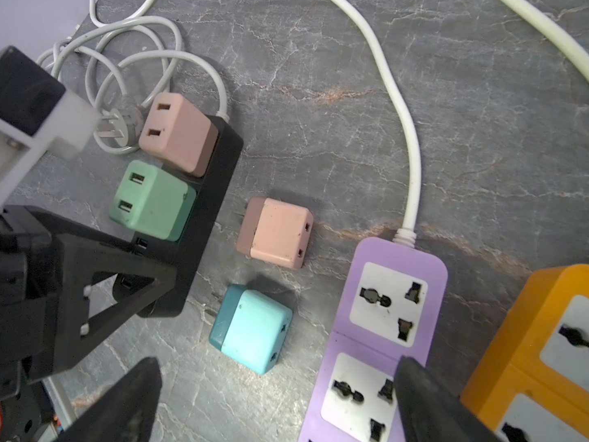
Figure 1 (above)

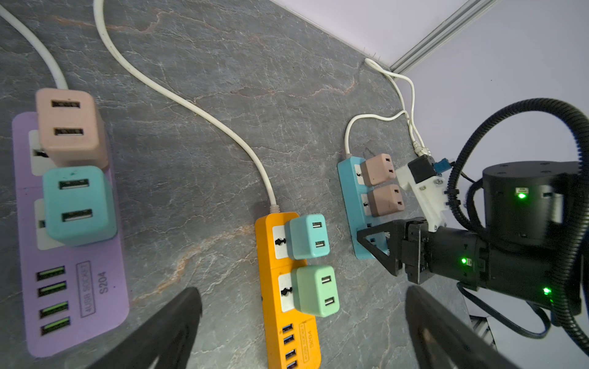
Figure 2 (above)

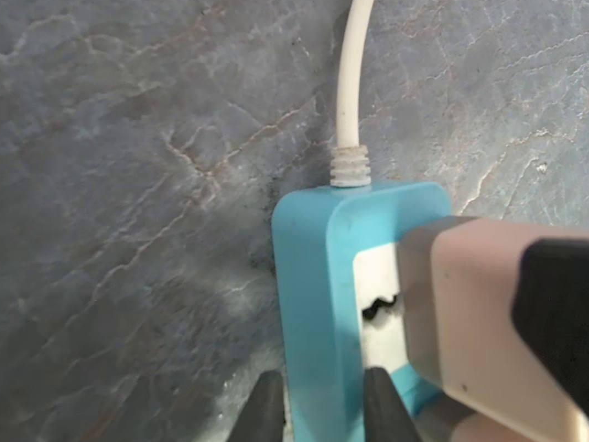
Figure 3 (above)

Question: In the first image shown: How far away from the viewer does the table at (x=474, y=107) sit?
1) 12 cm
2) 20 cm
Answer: 2

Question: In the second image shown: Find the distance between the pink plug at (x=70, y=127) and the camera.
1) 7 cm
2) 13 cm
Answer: 2

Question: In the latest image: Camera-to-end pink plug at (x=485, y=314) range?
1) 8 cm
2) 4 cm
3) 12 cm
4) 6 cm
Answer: 1

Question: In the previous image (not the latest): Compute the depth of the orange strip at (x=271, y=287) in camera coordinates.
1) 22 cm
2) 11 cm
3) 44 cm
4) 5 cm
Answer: 1

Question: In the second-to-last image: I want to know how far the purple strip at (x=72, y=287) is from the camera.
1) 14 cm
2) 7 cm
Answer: 1

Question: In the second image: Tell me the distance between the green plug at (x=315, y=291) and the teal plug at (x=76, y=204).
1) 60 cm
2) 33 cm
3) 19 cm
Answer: 3

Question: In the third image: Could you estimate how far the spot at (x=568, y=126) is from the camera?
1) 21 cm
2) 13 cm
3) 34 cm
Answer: 1

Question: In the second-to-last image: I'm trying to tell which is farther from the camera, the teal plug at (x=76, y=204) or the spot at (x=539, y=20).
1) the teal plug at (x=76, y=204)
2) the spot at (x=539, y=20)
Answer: 2

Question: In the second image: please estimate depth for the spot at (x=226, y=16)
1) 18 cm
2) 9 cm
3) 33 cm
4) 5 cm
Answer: 3

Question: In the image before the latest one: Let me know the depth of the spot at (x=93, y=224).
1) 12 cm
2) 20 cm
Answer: 1

